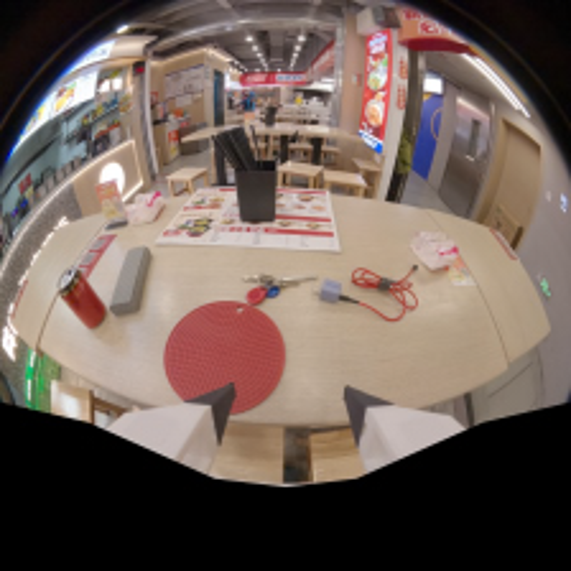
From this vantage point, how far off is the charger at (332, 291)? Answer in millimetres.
It's 335 millimetres away.
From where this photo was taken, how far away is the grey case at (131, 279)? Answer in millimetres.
Maybe 336 millimetres.
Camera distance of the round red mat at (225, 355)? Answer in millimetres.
I'd say 284 millimetres.
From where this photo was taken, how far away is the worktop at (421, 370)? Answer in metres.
0.271 metres.
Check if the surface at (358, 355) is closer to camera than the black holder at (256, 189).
Yes
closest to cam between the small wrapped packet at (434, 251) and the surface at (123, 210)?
It's the small wrapped packet at (434, 251).
